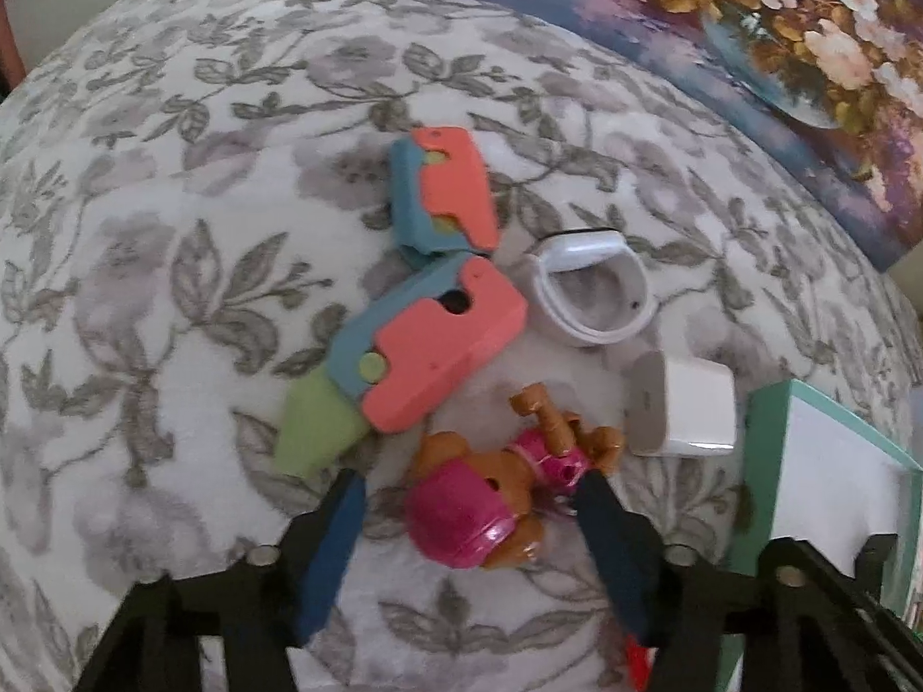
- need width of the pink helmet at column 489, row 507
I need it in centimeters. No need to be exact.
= 3
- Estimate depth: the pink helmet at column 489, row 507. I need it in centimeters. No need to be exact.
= 11
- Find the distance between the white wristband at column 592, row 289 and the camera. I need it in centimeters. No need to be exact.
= 18
